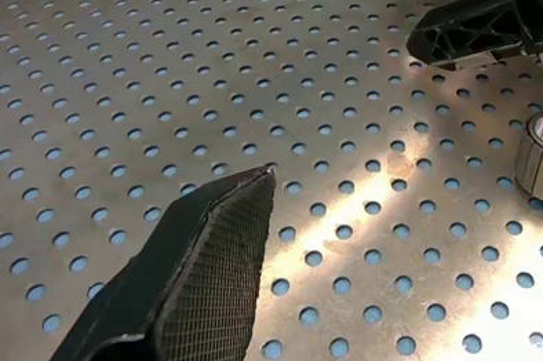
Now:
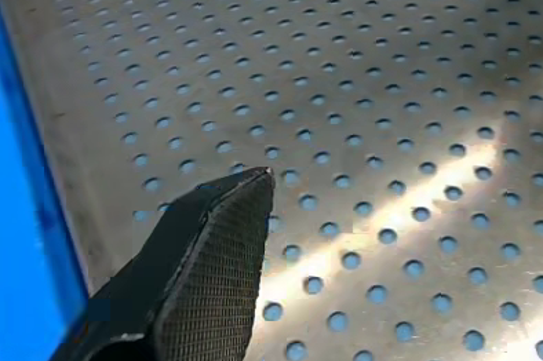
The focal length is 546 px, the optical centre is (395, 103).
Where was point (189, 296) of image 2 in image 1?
on the gripper
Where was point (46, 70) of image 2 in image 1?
out of view
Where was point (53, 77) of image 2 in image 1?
out of view
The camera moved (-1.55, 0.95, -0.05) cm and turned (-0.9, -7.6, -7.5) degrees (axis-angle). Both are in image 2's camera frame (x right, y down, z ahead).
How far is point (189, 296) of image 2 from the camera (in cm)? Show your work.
Same point in image 1: it moves with the camera, so can't triangulate
Depth ≈ 6.7 cm
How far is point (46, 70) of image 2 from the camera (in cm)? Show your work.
Same point in image 1: out of view, so can't triangulate
Depth ≈ 29.9 cm
